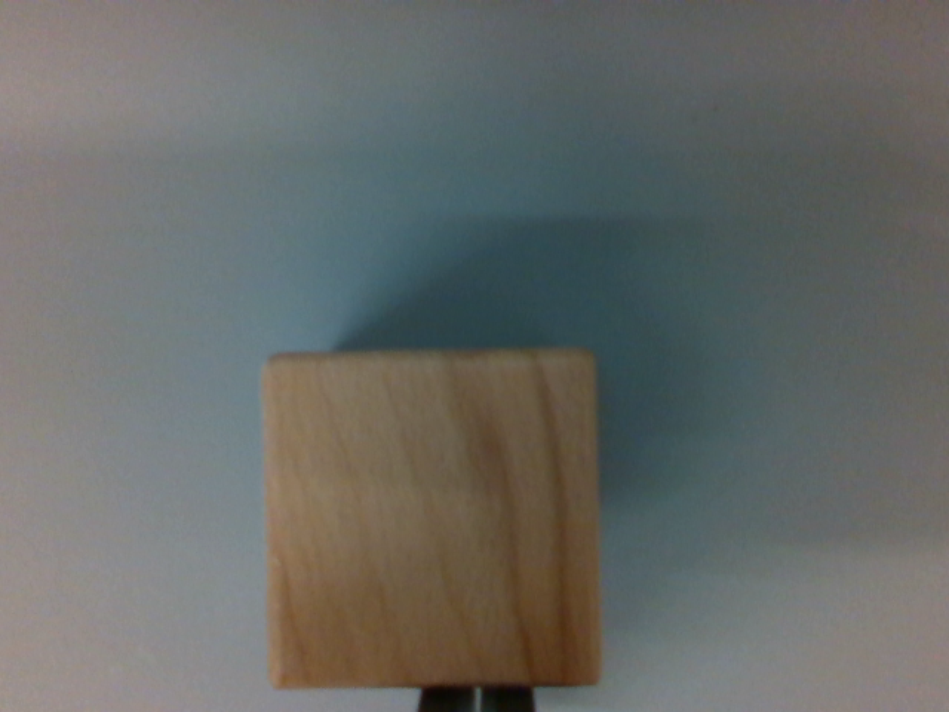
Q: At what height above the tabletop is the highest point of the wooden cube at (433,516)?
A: 45mm
